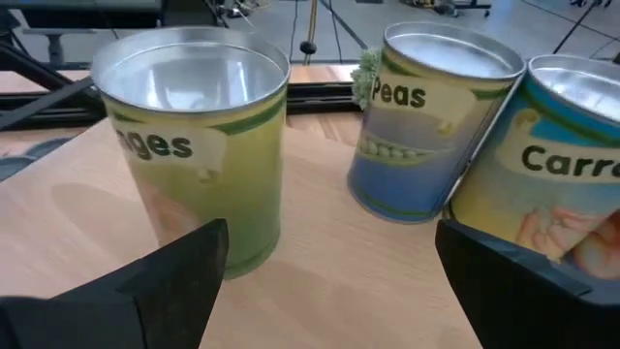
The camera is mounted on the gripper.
1. narrower than 10 centimeters, the can at 449,73?
A. No B. Yes
B
2. Okay, and how long is the can at 449,73?
A. 11.2 centimeters B. 5.5 centimeters C. 22.9 centimeters
A
